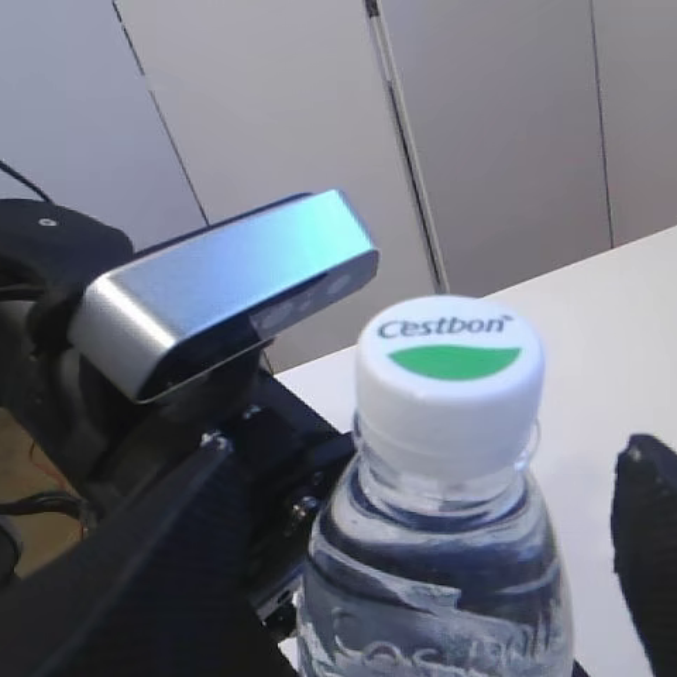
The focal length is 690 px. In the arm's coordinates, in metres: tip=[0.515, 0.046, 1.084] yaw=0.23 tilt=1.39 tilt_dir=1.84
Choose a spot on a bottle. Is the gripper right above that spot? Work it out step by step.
Bottle: at (435, 577)
Spot straight below the gripper: (435, 497)
Error right in the picture ≈ -0.002 m
Error up in the picture ≈ -0.009 m
Picture right, in the arm's axes = (cos(yaw), sin(yaw)) = (cos(0.23), sin(0.23)) = (0.974, 0.228)
Picture up, in the arm's axes = (-sin(yaw), cos(yaw)) = (-0.228, 0.974)
Move = error right × picture right + error up × picture up = -0.002 × (0.974, 0.228) + (-0.009) × (-0.228, 0.974) = (0.000, -0.009) m
Target = tip + move = (0.515, 0.046) + (0.000, -0.009) = (0.515, 0.037) m
Length of the move = √(0.000² + (-0.009)²) = 0.009 m
Lined up (within 0.02 m)? 0.009 < 0.02, so yes
